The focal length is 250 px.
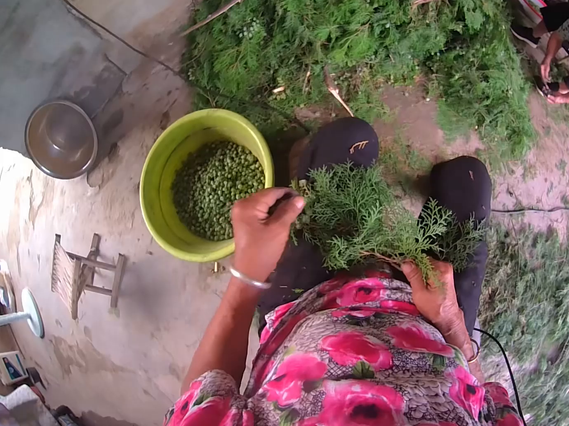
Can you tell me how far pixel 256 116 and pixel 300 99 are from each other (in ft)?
0.58

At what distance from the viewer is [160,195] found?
81.3cm

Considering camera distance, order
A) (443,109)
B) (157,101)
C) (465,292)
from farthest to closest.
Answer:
(157,101)
(443,109)
(465,292)

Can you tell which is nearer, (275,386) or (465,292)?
(275,386)

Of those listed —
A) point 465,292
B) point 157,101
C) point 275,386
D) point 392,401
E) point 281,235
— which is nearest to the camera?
point 392,401

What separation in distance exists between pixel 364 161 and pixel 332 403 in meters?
0.35

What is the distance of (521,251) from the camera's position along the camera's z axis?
0.64 meters

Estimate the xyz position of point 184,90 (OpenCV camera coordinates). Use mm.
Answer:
(-452, -530, 964)

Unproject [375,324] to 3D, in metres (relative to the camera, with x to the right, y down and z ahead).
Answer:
(0.106, 0.134, 0.269)

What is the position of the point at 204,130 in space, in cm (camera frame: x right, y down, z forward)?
(-27.9, -28.0, 81.7)

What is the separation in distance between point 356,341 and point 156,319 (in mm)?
987

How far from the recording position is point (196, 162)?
2.827 ft

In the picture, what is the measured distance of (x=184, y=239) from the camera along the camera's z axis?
2.547ft

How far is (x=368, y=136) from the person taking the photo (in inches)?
15.80

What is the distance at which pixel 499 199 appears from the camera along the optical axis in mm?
703

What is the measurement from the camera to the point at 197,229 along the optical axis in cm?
85.0

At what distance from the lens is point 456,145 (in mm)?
756

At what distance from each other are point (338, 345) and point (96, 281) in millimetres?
1279

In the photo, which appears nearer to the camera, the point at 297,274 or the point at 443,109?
the point at 297,274

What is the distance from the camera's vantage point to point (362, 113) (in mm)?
818

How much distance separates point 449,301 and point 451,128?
76.1cm

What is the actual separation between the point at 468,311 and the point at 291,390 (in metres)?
0.33

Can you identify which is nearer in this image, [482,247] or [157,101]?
[482,247]
